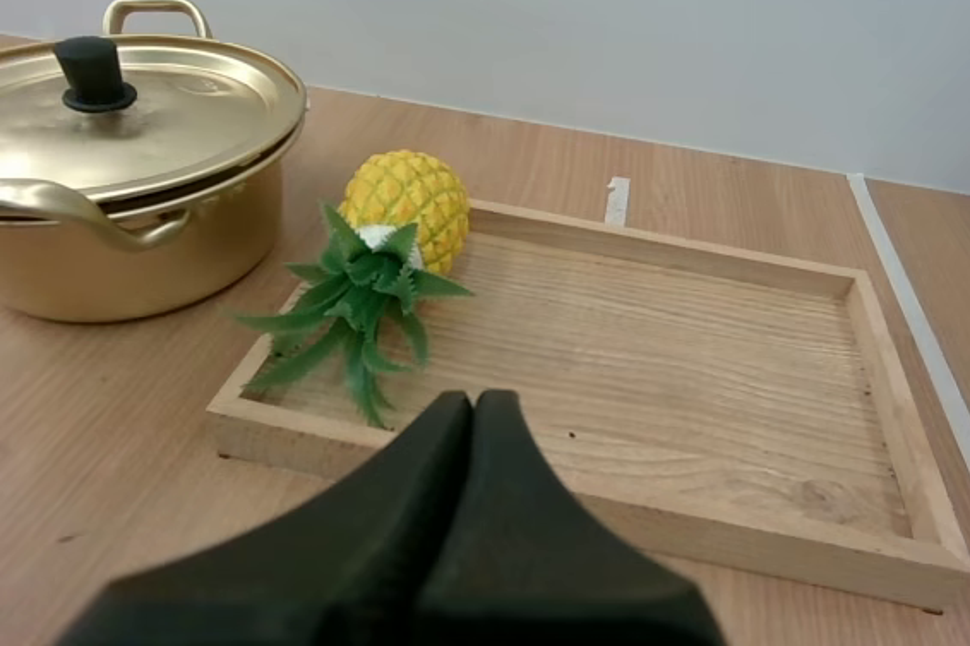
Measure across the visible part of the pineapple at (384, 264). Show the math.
Actual size ≈ 10.3 cm
Edge pixels: (311, 370), (450, 171)
Apparent size = sqrt((450 - 311)^2 + (370 - 171)^2) = 243 px
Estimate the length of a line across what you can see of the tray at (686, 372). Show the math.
Actual size ≈ 20.1 cm
Edge pixels: (432, 343), (929, 446)
Apparent size = sqrt((929 - 432)^2 + (446 - 343)^2) = 508 px
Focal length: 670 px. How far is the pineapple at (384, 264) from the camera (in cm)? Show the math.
Distance from the camera = focal length * actual size / apparent size = 670 * 10.3 / 243 = 28.4 cm
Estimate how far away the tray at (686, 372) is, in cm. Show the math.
Distance from the camera = focal length * actual size / apparent size = 670 * 20.1 / 508 = 26.5 cm
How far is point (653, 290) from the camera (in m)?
0.331
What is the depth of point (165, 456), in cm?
23.9
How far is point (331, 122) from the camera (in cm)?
45.6
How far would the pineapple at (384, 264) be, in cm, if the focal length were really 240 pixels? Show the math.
Distance from the camera = focal length * actual size / apparent size = 240 * 10.3 / 243 = 10.2 cm
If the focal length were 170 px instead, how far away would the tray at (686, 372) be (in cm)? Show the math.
Distance from the camera = focal length * actual size / apparent size = 170 * 20.1 / 508 = 6.7 cm
